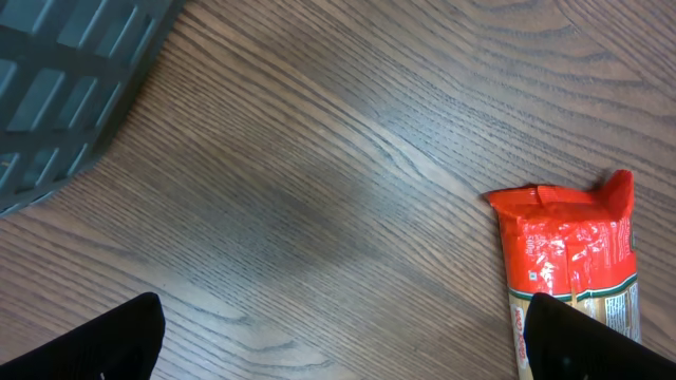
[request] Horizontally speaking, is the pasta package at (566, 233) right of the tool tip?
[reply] Yes
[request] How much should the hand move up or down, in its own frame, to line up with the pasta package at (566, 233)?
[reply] Go 52 millimetres down.
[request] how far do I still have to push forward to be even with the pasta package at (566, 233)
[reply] Still 118 millimetres.
